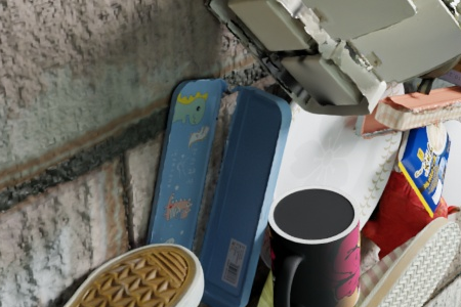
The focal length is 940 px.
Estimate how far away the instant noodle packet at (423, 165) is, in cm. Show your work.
Edge pixels: (439, 124), (428, 215)
Actual size: about 10.3 cm
Size in the image = sqrt((439 - 428)^2 + (215 - 124)^2) = 92 px
Distance = focal length * actual size / size in the image = 940 * 10.3 / 92 = 105.2 cm
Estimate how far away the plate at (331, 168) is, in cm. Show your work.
Edge pixels: (284, 145), (387, 183)
Actual size: about 10.8 cm
Size in the image = sqrt((387 - 284)^2 + (183 - 145)^2) = 110 px
Distance = focal length * actual size / size in the image = 940 * 10.8 / 110 = 92.3 cm
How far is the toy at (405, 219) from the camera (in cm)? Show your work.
Edge pixels: (419, 197), (378, 256)
Actual size: about 8.5 cm
Size in the image = sqrt((419 - 378)^2 + (256 - 197)^2) = 72 px
Distance = focal length * actual size / size in the image = 940 * 8.5 / 72 = 111.0 cm
